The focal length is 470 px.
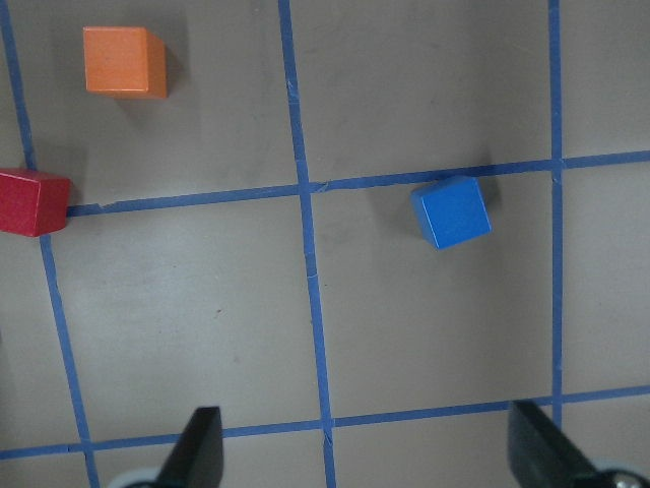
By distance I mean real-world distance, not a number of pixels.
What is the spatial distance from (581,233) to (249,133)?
328 mm

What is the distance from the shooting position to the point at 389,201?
44.2 centimetres

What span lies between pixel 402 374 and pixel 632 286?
0.242m

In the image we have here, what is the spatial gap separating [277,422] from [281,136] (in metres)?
0.283

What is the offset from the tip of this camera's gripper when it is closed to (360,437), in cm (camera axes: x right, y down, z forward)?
(2.2, 14.1, 32.4)

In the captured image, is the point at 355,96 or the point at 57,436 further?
the point at 57,436

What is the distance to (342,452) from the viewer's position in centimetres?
48.7

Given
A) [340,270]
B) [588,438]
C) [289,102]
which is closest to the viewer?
[289,102]

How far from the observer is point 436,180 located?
43.9 centimetres

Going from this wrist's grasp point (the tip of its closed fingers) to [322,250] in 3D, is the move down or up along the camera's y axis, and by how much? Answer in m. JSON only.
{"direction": "up", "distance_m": 0.051}

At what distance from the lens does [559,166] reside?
0.440 metres

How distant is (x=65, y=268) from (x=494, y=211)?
409 millimetres

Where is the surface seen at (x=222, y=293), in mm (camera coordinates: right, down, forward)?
(-100, 47, 454)

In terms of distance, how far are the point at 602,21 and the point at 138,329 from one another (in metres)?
0.515

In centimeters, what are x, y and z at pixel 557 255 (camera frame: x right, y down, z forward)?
(22.2, 1.1, 45.6)

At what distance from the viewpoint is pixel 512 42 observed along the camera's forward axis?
42.0cm

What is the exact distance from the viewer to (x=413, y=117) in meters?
0.429

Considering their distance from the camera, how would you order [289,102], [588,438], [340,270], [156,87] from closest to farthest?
1. [156,87]
2. [289,102]
3. [340,270]
4. [588,438]

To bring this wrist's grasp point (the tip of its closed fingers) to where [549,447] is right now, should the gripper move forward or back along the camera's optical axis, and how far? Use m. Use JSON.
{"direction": "back", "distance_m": 0.043}

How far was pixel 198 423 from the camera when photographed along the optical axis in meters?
0.132

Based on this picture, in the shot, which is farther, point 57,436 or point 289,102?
point 57,436

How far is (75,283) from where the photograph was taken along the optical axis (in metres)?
0.449

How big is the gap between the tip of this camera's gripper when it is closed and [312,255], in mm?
294

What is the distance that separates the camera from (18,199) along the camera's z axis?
38.5cm

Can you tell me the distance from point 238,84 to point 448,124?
19.3cm

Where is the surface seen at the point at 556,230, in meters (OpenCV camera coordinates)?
(0.219, -0.013, 0.451)
